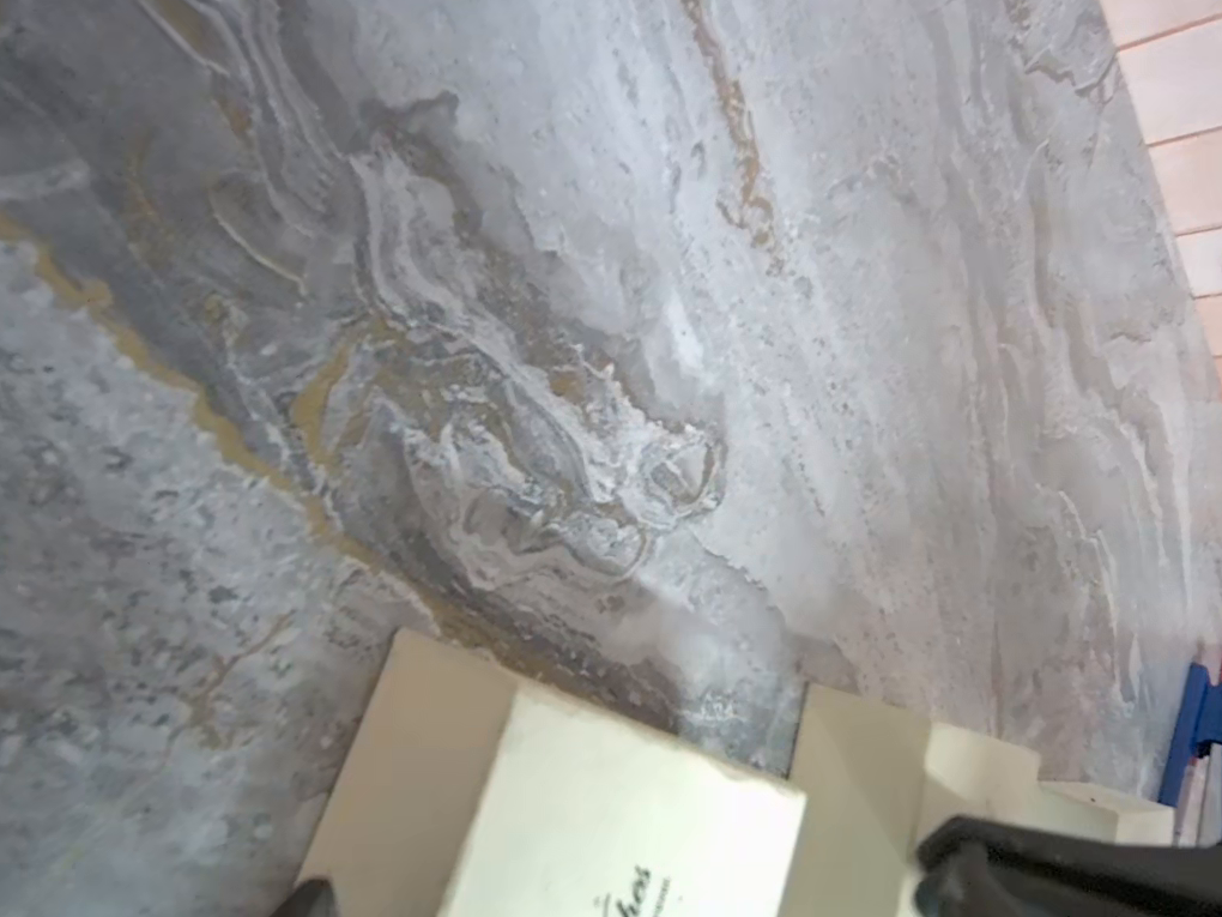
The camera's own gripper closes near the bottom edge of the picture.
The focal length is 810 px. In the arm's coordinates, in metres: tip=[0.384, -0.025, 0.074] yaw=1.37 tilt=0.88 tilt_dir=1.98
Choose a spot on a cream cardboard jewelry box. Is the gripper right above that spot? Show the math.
Cream cardboard jewelry box: pixel (552, 862)
Going straight down, the gripper lands at: (552, 853)
Gap right in the picture ≈ 0.000 m
Gap up in the picture ≈ -0.001 m
Picture right, in the arm's axes = (cos(yaw), sin(yaw)) = (cos(1.37), sin(1.37)) = (0.199, 0.980)
Picture up, in the arm's axes = (-sin(yaw), cos(yaw)) = (-0.980, 0.199)
Move = gap right · picture right + gap up · picture up = 0.000 · (0.199, 0.980) + (-0.001) · (-0.980, 0.199) = (0.001, 0.000) m
Goal = tip + move = (0.384, -0.025) + (0.001, 0.000) = (0.385, -0.025) m
Length of the move = √(0.001² + 0.000²) = 0.001 m
Lined up (within 0.02 m)? 0.001 < 0.02, so yes
